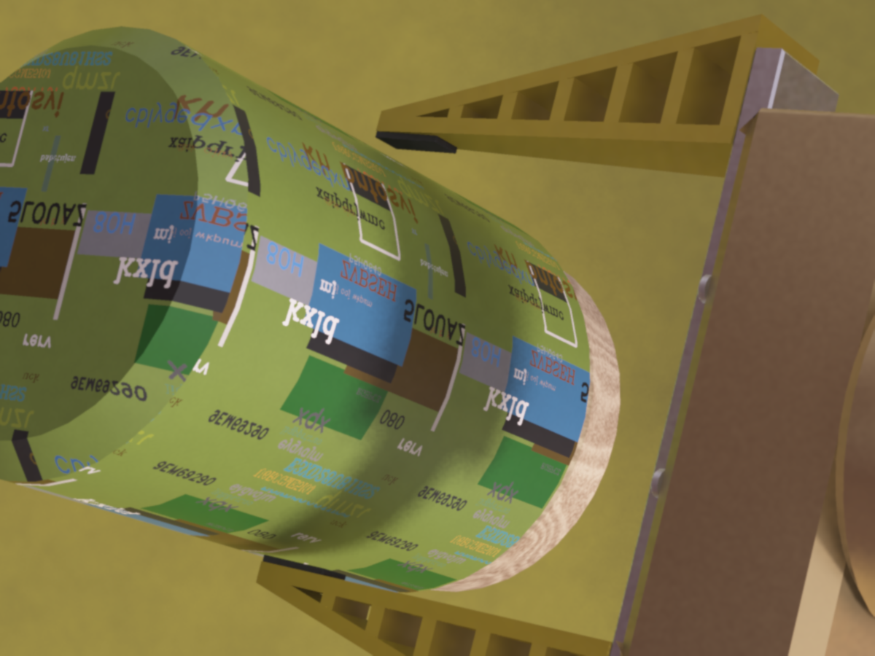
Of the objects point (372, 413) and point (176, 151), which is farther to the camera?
point (372, 413)

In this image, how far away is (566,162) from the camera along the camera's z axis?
67.60 inches

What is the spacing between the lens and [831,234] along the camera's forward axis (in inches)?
14.31

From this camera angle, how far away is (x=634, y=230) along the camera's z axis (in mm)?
1701

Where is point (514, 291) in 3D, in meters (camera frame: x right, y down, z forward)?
(0.015, -0.007, 0.451)

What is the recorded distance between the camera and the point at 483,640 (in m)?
0.396

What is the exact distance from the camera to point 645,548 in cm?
37.9

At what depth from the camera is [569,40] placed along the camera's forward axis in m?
1.749

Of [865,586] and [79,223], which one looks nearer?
[865,586]

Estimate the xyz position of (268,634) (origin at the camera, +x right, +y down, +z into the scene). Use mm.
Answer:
(-120, 218, 1600)

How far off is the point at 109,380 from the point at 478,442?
0.289 feet

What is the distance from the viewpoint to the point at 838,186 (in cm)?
36.5

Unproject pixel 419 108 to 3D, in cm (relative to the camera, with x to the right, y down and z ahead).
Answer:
(-0.4, -4.3, 44.4)

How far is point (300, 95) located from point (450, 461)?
1312 mm

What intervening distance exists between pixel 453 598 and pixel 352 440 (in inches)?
47.56

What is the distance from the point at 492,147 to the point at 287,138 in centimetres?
5.3

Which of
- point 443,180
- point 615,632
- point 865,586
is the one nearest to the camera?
point 865,586

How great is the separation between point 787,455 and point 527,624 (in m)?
0.061

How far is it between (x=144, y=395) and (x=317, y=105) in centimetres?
135.9

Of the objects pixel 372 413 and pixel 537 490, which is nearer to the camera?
pixel 372 413

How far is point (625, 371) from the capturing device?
5.468 ft

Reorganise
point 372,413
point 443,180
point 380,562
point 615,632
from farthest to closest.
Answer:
1. point 443,180
2. point 380,562
3. point 372,413
4. point 615,632

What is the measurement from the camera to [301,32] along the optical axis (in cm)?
174.6
